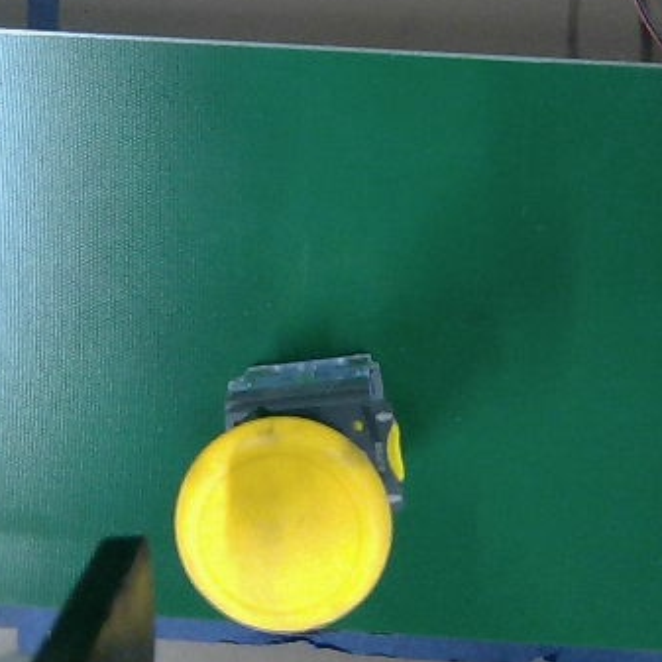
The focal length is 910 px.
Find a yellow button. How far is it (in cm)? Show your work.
Location: (283, 511)
Endpoints: (207, 448), (360, 601)
Size in the image = sqrt((360 - 207)^2 + (601 - 448)^2) = 216 px
Real size ≈ 4.0 cm
Distance = focal length * real size / size in the image = 910 * 4.0 / 216 = 16.9 cm
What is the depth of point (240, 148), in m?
0.23
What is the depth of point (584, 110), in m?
0.22
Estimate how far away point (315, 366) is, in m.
0.23
